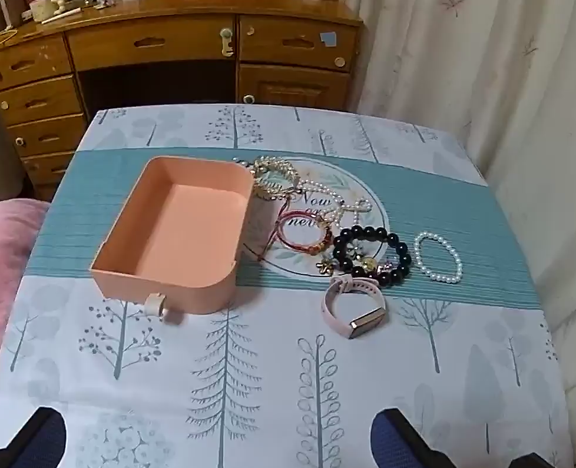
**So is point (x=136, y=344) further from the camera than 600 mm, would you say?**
no

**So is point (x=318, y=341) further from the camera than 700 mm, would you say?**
no

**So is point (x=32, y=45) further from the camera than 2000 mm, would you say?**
no

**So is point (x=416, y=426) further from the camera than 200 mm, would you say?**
yes

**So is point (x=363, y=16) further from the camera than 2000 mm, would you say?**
no

